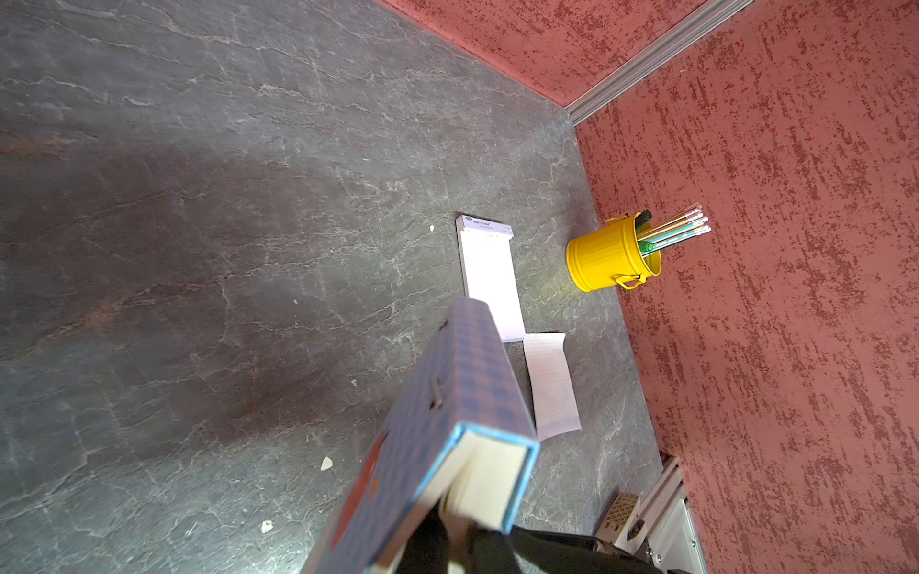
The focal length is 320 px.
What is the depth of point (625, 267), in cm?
49.2
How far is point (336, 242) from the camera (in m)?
0.298
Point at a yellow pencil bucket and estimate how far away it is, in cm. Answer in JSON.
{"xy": [604, 258], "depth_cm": 50.9}
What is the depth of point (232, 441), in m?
0.216
